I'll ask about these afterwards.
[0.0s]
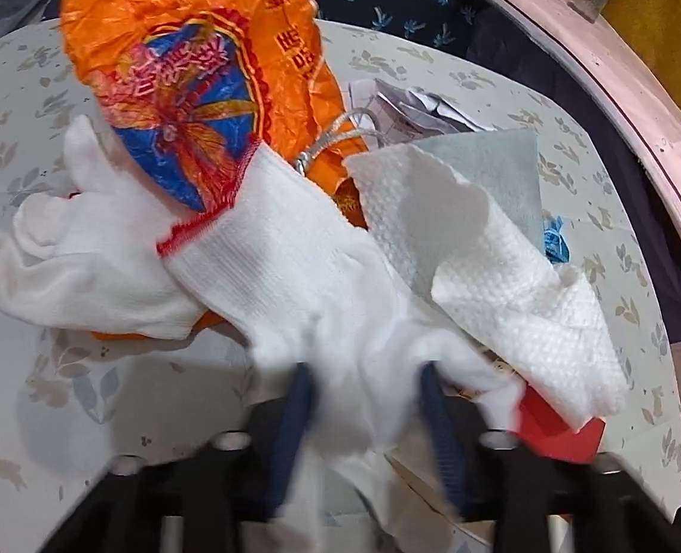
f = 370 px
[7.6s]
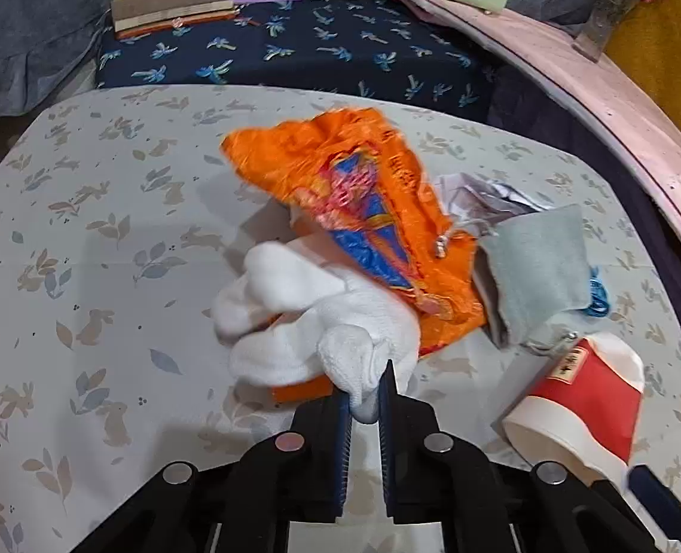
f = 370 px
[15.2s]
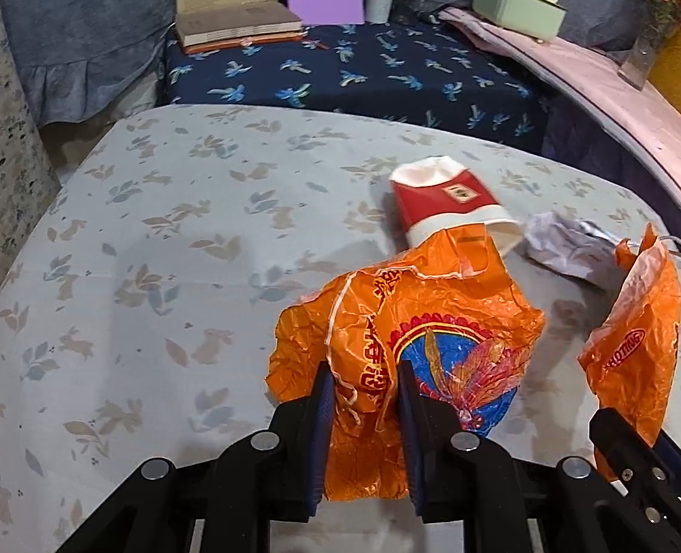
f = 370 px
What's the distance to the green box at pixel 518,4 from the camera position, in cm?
About 56.8 centimeters.
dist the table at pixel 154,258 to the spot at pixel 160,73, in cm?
About 60.9 centimeters.
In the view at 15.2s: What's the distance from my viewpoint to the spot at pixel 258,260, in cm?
About 23.3 centimeters.
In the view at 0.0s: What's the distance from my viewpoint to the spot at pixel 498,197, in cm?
About 16.5 centimeters.
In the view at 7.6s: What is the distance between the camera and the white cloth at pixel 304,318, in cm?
About 13.1 centimeters.
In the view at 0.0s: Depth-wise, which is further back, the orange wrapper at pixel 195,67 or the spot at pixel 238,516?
The orange wrapper at pixel 195,67.
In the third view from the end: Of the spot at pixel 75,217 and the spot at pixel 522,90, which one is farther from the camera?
The spot at pixel 522,90.
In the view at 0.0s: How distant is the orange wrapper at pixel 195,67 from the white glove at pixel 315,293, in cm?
About 8.3 centimeters.
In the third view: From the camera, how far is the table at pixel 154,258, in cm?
About 22.5 centimeters.
